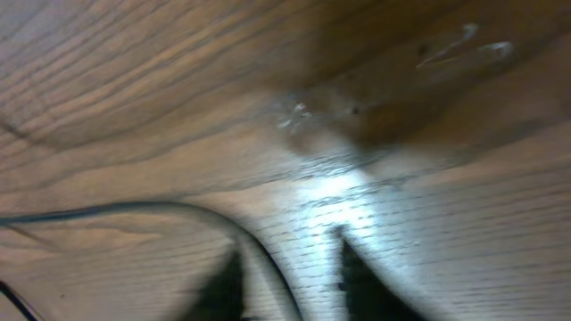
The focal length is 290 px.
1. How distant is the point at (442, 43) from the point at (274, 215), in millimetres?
99 mm
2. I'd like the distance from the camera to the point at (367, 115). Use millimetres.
110 mm
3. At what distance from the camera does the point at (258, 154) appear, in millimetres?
131 mm
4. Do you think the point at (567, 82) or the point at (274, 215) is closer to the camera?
the point at (567, 82)
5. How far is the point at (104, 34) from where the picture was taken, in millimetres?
130 mm
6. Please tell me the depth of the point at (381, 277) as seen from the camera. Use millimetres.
137 mm
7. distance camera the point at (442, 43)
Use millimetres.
95 mm
